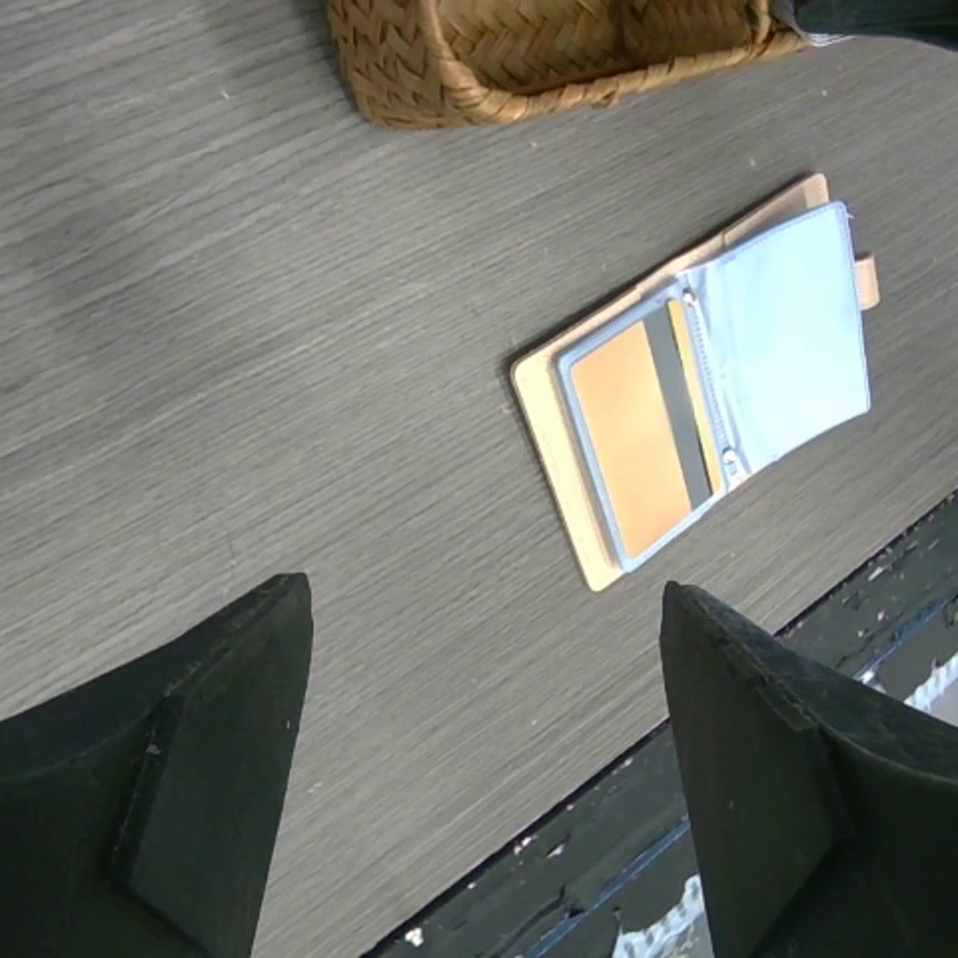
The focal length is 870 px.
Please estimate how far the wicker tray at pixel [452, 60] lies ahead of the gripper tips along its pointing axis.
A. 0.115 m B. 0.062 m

A

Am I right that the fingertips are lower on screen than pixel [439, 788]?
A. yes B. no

B

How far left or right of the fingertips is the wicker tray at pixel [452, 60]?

0.007 m to the left

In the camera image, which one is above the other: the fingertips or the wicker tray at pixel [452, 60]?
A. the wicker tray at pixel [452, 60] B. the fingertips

A

